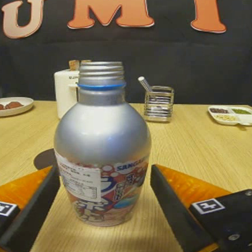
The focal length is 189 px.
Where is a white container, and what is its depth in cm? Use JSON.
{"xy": [65, 91], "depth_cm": 49.9}
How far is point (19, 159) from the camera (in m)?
0.294
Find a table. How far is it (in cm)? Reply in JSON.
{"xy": [244, 161], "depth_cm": 25.8}
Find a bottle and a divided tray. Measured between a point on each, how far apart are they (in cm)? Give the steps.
Bottle: pixel (102, 143), depth ≈ 11.4 cm
Divided tray: pixel (236, 115), depth ≈ 47.9 cm
Offset in the image plane ≈ 42.3 cm
Depth offset = 47.9 - 11.4 = 36.5 cm
Distance = sqrt(offset in the image plane^2 + depth offset^2) = sqrt(42.3^2 + 36.5^2) = 55.9 cm
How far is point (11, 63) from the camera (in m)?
0.939
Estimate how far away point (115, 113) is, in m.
0.124
